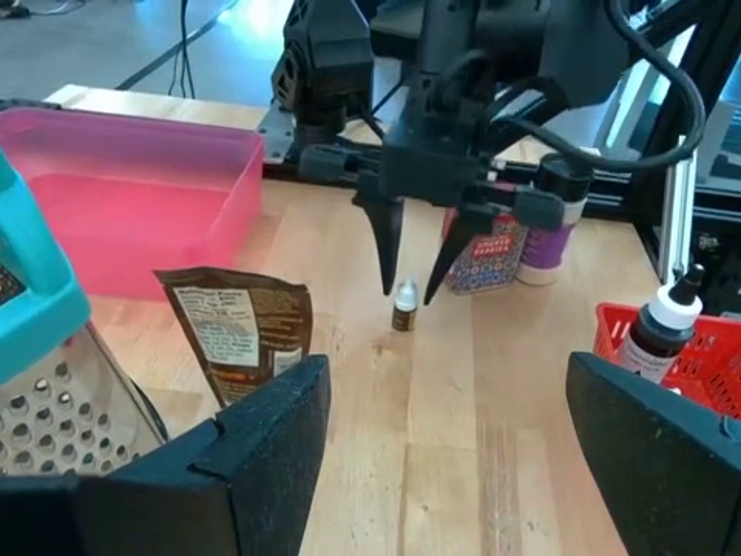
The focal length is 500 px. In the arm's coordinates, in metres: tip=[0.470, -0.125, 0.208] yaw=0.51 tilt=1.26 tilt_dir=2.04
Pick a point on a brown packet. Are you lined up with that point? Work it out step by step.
Brown packet: at (236, 331)
Where the gripper would land if lowered straight down: below the picture
Gap right in the picture ≈ -0.090 m
Gap up in the picture ≈ 0.138 m
Picture right, in the arm's axes = (cos(yaw), sin(yaw)) = (cos(0.51), sin(0.51)) = (0.873, 0.488)
Picture up, in the arm's axes = (-sin(yaw), cos(yaw)) = (-0.488, 0.873)
Move = gap right × picture right + gap up × picture up = -0.090 × (0.873, 0.488) + 0.138 × (-0.488, 0.873) = (-0.146, 0.077) m
Target = tip + move = (0.470, -0.125) + (-0.146, 0.077) = (0.324, -0.048) m
Distance to move = √((-0.146)² + 0.077²) = 0.165 m
Lined up (within 0.02 m)? 0.165 ≥ 0.02, so no
